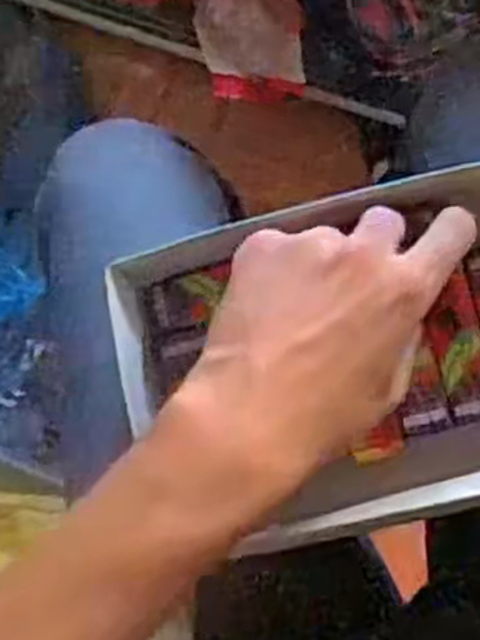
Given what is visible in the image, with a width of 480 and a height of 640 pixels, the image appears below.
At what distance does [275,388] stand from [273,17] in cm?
70.8

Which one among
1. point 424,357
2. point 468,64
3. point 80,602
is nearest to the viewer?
point 80,602

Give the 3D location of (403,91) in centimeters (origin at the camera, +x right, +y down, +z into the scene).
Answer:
(17.3, -24.2, 99.8)

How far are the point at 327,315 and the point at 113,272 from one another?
0.407 ft

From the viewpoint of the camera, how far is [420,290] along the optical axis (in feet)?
1.328

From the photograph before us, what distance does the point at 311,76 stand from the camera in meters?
0.997

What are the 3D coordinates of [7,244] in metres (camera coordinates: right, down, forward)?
(-0.238, -0.079, 1.026)

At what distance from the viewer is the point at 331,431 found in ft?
1.319

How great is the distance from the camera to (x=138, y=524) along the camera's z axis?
1.209 feet

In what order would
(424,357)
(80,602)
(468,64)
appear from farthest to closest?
(468,64)
(424,357)
(80,602)

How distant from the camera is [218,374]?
38.1 cm

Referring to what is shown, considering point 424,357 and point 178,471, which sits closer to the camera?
point 178,471

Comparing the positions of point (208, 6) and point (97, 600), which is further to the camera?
point (208, 6)

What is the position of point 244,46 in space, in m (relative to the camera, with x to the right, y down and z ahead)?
(0.004, -0.285, 0.989)

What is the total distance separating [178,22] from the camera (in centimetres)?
97.0

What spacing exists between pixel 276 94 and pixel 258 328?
25.10 inches

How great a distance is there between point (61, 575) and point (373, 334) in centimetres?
14.8

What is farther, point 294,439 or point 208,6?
point 208,6

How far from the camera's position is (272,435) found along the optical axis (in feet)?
1.258

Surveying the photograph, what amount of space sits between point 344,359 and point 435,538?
0.794 feet

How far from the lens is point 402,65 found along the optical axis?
3.237 feet

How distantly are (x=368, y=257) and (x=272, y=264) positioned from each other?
40 mm

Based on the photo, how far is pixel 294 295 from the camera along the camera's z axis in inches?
15.45
